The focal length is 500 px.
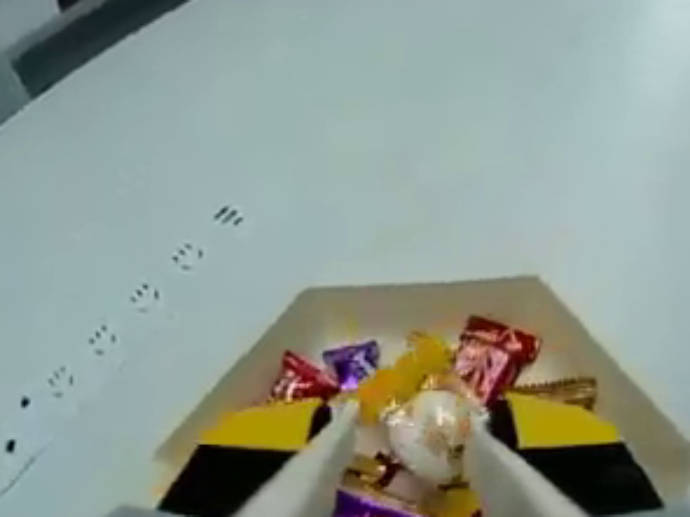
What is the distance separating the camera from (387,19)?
0.522m

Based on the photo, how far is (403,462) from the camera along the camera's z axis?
17.3cm

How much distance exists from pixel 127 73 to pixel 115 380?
1.640ft

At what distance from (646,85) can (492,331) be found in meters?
0.277

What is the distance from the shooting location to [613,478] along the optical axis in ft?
0.229

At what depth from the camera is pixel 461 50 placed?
43.3 centimetres

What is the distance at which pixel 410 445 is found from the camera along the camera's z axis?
0.561ft

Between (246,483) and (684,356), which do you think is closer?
(246,483)

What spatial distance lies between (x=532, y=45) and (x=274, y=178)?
10.80 inches

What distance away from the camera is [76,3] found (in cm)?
145.9

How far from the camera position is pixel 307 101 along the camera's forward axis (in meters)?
0.429

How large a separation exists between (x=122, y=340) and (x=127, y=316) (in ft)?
0.062

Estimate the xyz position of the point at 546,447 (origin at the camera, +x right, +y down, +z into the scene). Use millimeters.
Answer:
(37, 37, 84)

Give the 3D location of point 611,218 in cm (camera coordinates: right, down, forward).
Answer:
(15.6, -2.0, 25.9)

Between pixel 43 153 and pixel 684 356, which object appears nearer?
pixel 684 356

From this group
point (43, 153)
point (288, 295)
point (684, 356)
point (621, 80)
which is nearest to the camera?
point (684, 356)

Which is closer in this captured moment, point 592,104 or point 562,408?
point 562,408

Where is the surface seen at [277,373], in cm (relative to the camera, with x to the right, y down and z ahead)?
(-3.3, 5.5, 22.9)

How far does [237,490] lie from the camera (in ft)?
0.258

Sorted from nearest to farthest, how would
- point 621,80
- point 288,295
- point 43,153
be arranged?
1. point 288,295
2. point 621,80
3. point 43,153

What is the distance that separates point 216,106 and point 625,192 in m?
0.379

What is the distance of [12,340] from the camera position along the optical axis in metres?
0.310

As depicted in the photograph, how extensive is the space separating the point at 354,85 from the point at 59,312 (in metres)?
0.315
